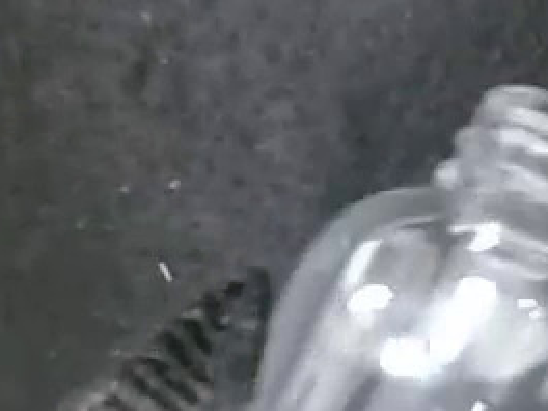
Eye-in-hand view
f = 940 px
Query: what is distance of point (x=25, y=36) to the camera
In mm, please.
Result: 133 millimetres, roughly.
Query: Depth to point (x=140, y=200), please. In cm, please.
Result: Roughly 14.2 centimetres.
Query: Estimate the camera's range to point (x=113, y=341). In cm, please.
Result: It's about 15.5 centimetres away.
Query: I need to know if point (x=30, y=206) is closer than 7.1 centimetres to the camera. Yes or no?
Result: no
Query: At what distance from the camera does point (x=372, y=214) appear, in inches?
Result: The depth is 5.1 inches.
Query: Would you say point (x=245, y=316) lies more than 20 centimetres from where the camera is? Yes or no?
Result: no
